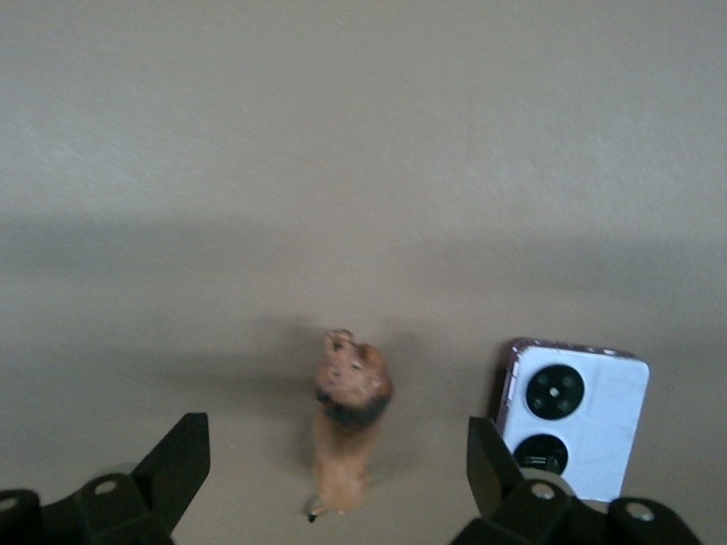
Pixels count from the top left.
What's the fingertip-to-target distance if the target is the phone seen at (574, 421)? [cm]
14.1 cm
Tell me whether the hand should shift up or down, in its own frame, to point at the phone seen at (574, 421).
Down
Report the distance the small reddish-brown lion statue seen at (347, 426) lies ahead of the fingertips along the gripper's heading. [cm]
2.0 cm
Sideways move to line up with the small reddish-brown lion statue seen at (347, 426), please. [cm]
Right by 0.2 cm
